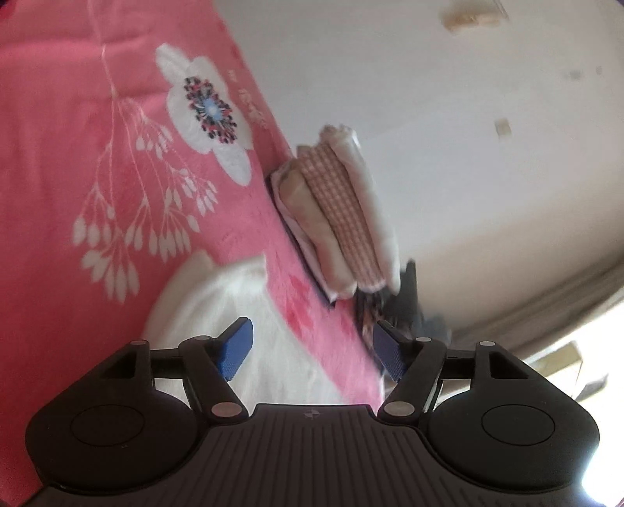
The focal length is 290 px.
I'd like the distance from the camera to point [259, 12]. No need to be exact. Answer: ~42 inches
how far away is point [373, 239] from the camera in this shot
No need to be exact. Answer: ~19 inches
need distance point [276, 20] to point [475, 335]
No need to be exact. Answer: ~83 inches
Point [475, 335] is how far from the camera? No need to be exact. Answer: ~63 inches
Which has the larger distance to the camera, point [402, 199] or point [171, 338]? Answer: point [402, 199]
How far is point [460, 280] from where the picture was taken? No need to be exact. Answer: ~63 inches
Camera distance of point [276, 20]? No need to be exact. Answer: ~43 inches
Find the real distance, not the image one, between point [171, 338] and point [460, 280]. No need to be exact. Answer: ~68 inches
